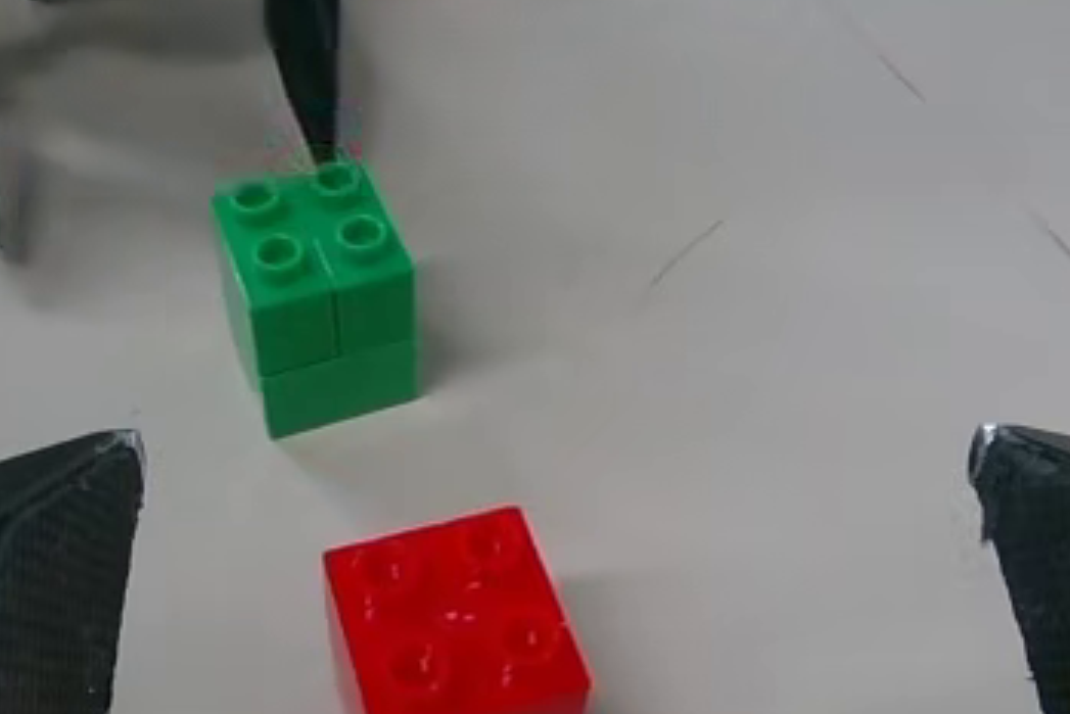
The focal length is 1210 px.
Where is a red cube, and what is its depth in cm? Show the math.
Pixel: (464, 678)
Edges: (346, 699), (570, 637)
Span in the image = √((570 - 346)² + (699 - 637)²) = 232 px
True span ≈ 3.2 cm
Distance = focal length × true span / span in the image = 1210 × 3.2 / 232 = 16.7 cm
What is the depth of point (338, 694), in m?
0.196
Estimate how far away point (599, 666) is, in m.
0.200
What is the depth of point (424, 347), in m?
0.248
